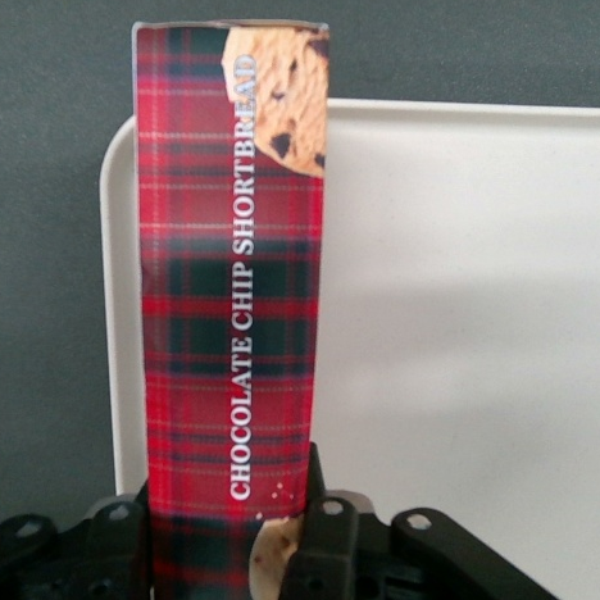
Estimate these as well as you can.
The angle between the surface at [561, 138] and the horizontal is 2 degrees.
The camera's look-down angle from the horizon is 76 degrees.
